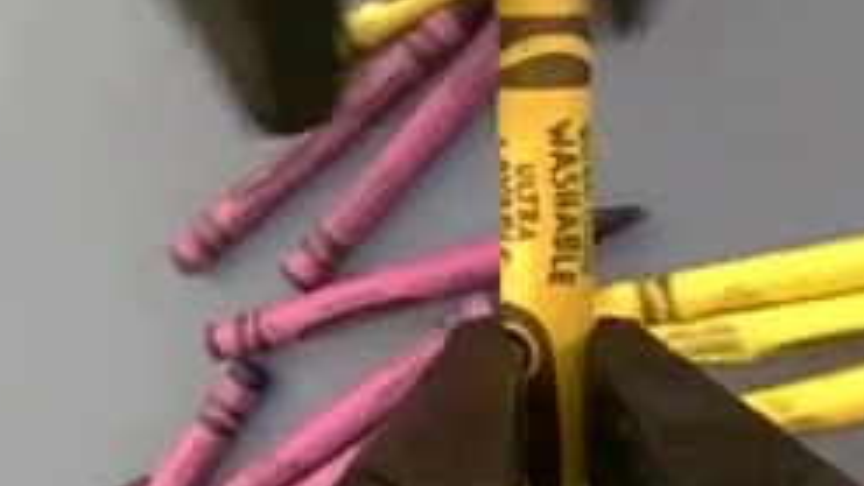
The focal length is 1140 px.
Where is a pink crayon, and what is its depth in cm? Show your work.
Position in the image: (393, 75)
Edges: (176, 264), (473, 3)
Size in the image = sqrt((473 - 176)^2 + (264 - 3)^2) = 395 px
Physical size ≈ 8.3 cm
Depth = focal length * physical size / size in the image = 1140 * 8.3 / 395 = 24.0 cm
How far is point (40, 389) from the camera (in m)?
0.256
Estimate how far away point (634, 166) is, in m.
0.213
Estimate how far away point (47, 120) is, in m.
0.276
